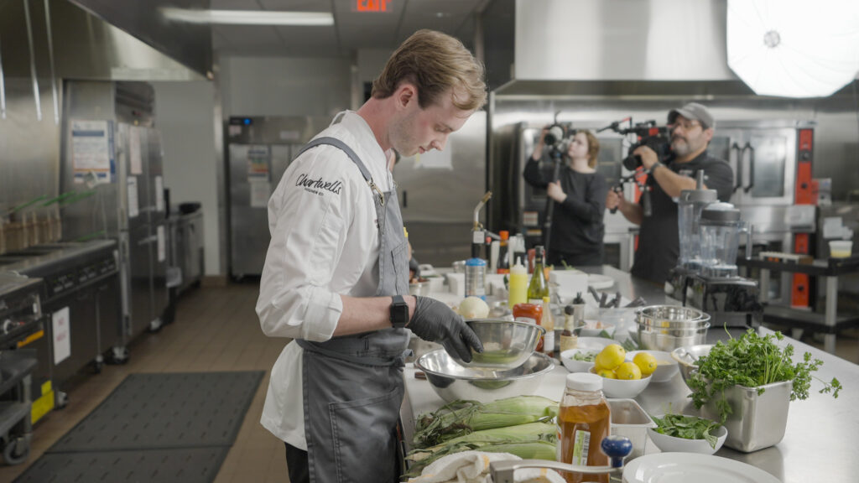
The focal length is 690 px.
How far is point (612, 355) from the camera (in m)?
1.69
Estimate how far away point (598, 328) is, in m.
2.28
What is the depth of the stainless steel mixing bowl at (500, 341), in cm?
166.7
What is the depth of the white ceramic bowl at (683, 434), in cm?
129.9
